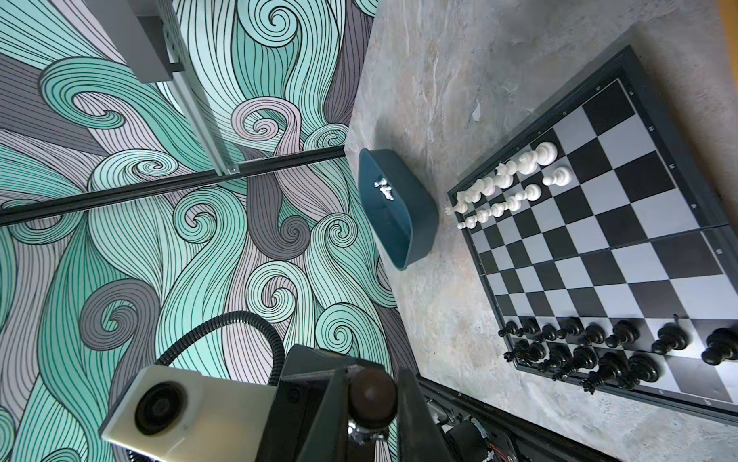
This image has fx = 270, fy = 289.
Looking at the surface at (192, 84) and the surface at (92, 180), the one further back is the surface at (92, 180).
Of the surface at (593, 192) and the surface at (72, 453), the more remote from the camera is the surface at (72, 453).
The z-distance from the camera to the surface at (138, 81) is 52.6 centimeters.
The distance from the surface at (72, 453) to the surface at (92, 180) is 59.8 centimeters.
